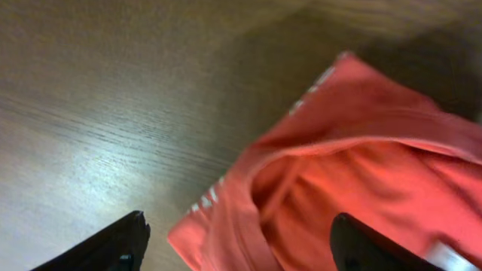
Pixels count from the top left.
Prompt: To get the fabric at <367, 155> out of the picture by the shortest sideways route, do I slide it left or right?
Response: Right

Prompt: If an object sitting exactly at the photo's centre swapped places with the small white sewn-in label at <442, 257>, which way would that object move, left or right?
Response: Right

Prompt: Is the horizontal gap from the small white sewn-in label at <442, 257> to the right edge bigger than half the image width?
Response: No

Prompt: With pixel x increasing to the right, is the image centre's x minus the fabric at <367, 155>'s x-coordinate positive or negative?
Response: Negative

